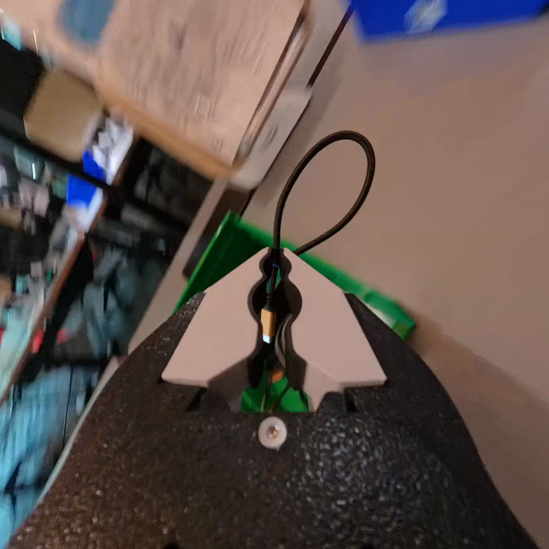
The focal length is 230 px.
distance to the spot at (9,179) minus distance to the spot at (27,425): -2038 mm
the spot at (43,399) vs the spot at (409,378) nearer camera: the spot at (409,378)
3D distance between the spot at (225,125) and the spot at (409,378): 435 mm
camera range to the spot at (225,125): 380 mm
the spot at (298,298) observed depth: 96 mm
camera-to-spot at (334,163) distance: 402 mm
